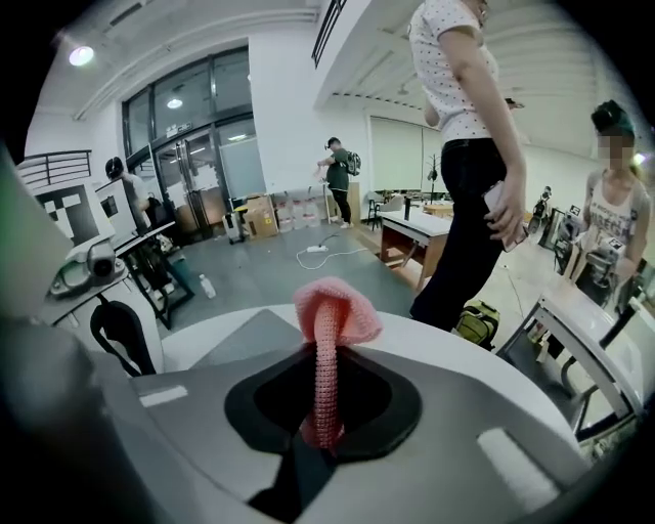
Judging by eye, the spot at (364, 273) is 1.46 meters from the camera.
Between the spot at (332, 181) and the spot at (322, 222), the one that comes first in depth is the spot at (332, 181).
Of the spot at (311, 249) and the spot at (442, 237), the lower depth value goes to the spot at (442, 237).
